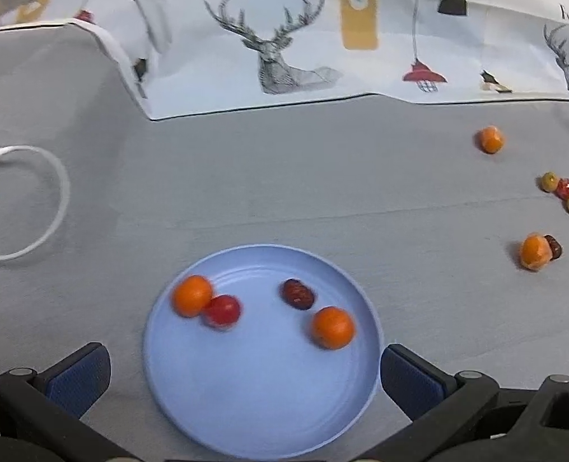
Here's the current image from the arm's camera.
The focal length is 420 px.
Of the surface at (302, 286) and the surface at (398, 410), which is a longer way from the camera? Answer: the surface at (302, 286)
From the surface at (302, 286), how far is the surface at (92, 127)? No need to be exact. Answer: 0.27m
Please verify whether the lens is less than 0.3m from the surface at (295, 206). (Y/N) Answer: N
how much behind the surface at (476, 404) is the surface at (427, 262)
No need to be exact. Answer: 0.34m
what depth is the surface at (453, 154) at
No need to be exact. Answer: 0.53m
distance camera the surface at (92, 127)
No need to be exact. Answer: 0.39m
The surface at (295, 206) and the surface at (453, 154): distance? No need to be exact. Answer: 0.24m
